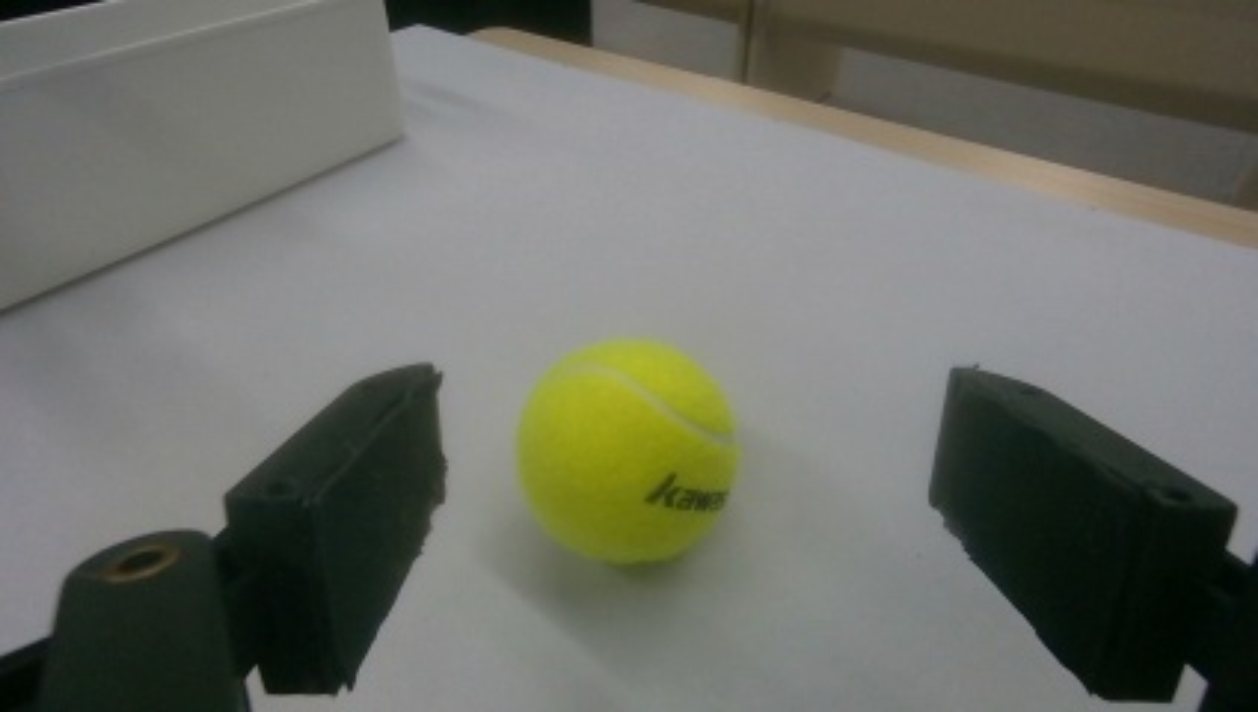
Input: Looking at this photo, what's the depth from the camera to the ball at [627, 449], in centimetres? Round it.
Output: 17 centimetres
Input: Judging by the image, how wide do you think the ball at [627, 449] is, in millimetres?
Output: 64 millimetres
